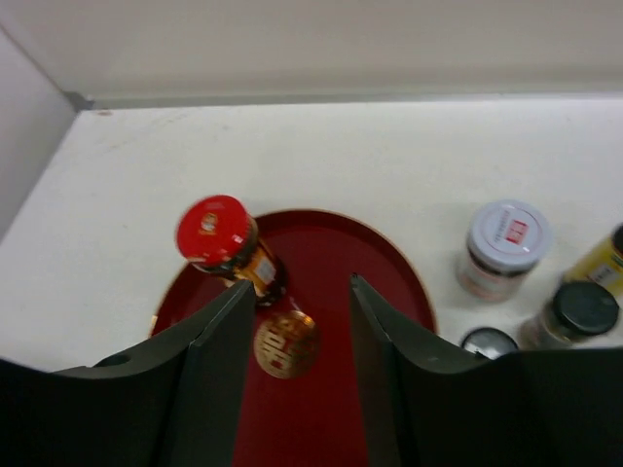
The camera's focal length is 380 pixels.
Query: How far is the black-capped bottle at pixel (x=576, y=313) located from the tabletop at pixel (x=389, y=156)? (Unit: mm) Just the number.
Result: 287
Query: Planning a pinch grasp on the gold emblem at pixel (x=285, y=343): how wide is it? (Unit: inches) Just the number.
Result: 2.8
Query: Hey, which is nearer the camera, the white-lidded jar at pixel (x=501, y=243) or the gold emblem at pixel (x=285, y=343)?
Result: white-lidded jar
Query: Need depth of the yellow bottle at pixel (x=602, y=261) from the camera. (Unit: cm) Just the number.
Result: 29.9
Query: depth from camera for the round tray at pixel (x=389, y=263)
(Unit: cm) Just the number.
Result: 41.6
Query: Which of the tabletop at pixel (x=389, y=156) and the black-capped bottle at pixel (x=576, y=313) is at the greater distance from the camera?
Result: tabletop
